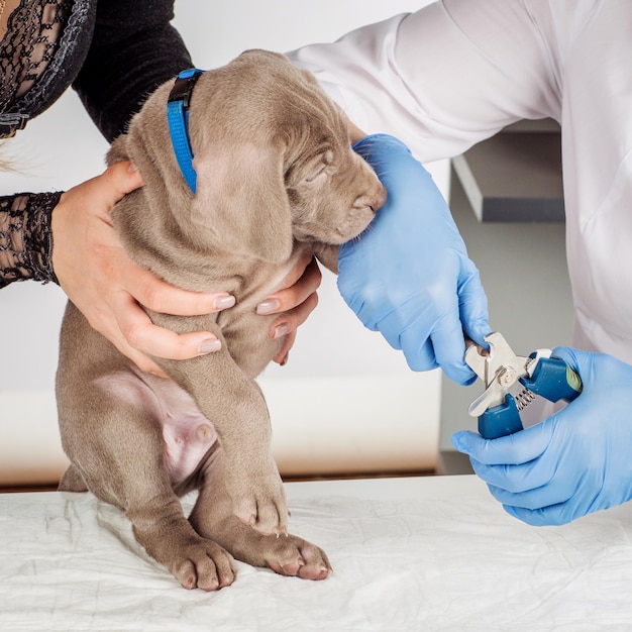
How far is the puppy near [234, 252] from me, looking through this camera (centimetres)? Just the number.
92.8
Estimate the distance between the camera and the point at [460, 329]. (Unit: centimetres) Just the number.
94.6
the depth at the blue latex glove near [413, 268] (centimetres)? Just the number.
94.7
Is the point at [612, 186] less than 40 centimetres from the camera? (yes/no)
no
How long would a straight line from the blue latex glove near [413, 268] to the point at [612, 186] be (centimetres)? Just the number.
17.7
